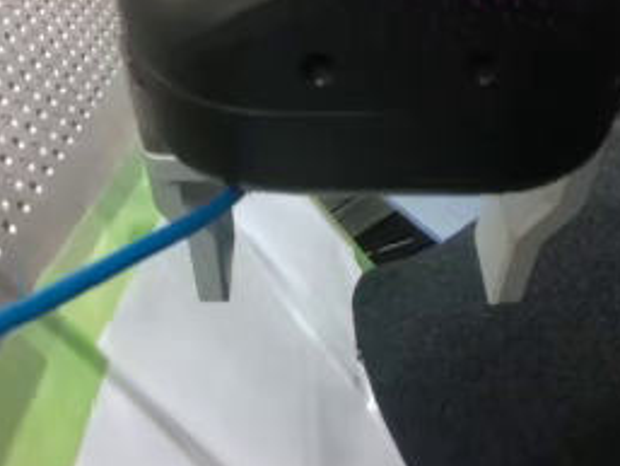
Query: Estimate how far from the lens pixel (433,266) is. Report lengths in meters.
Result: Close to 0.775 m.
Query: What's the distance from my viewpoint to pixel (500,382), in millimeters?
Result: 649 mm from the camera.
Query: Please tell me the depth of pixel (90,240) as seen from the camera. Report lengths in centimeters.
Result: Depth: 39.5 cm.
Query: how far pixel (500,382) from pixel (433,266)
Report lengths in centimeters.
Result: About 16.3 cm, straight-line.
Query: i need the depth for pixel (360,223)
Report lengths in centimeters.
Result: Pixel (360,223) sits about 136.3 cm away.
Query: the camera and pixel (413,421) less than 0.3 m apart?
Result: no
